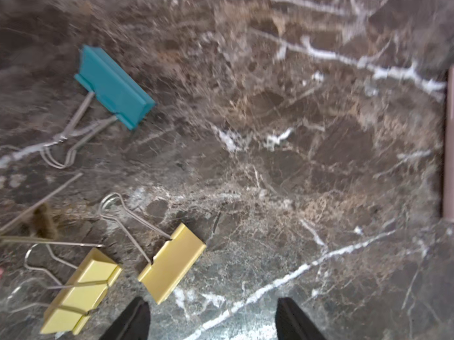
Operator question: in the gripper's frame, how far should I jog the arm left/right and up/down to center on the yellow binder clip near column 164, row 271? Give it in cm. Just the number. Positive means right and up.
[-3.5, -3.8]
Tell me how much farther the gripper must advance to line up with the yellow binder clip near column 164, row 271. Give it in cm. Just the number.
5.5
